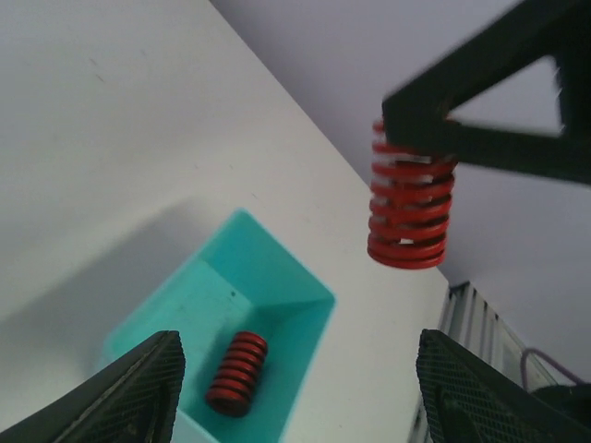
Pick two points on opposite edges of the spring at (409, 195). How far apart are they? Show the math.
True size ≈ 2.4 cm
Opposite edges: (373, 194), (451, 198)
Size in pixels = √((451 − 373)² + (198 − 194)²) = 78 px
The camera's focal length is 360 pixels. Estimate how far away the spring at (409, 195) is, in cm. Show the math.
Distance from the camera = focal length × true size / size in pixels = 360 × 2.4 / 78 = 11.1 cm
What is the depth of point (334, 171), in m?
0.554
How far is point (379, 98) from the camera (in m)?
0.574
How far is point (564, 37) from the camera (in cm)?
10.9
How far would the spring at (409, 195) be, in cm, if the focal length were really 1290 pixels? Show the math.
Distance from the camera = focal length × true size / size in pixels = 1290 × 2.4 / 78 = 39.7 cm
